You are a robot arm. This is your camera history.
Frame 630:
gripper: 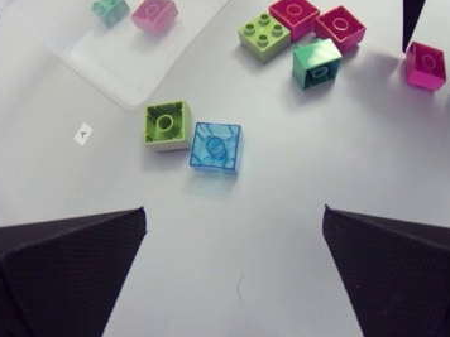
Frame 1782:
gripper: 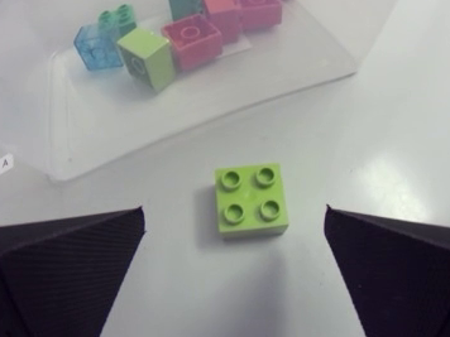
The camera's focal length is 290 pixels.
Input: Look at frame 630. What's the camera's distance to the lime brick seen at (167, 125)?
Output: Roughly 215 mm from the viewpoint.
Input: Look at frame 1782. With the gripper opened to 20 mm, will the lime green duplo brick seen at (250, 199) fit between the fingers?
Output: No
